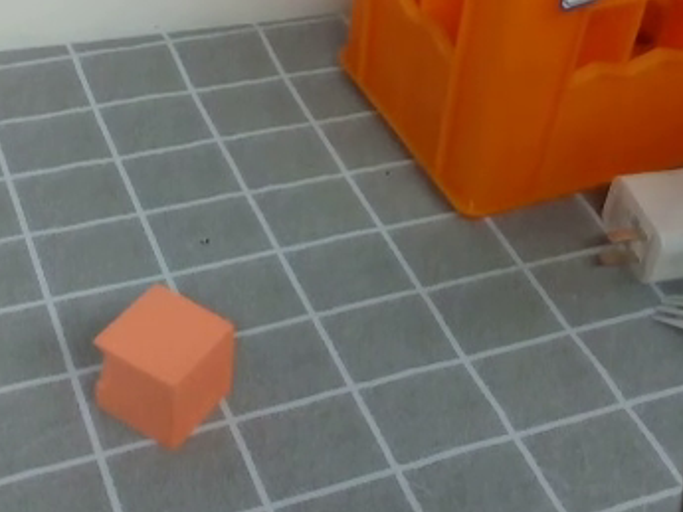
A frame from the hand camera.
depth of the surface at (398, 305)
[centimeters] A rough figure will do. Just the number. 49
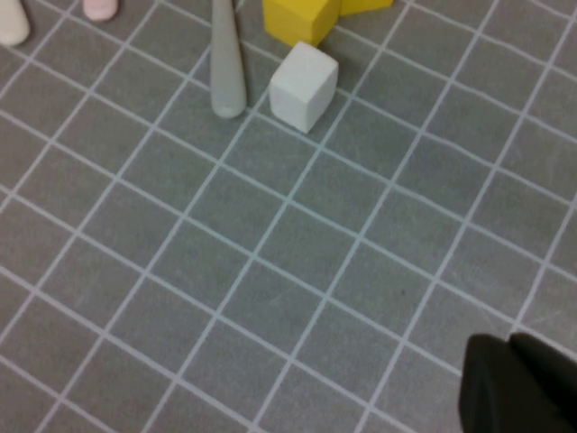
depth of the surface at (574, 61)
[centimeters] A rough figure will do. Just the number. 34
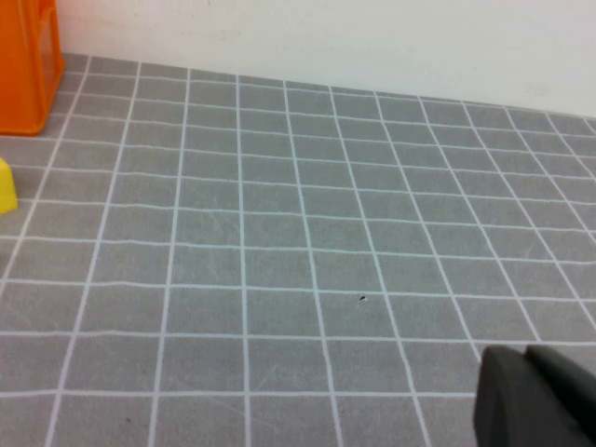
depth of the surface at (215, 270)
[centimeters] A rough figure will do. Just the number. 38
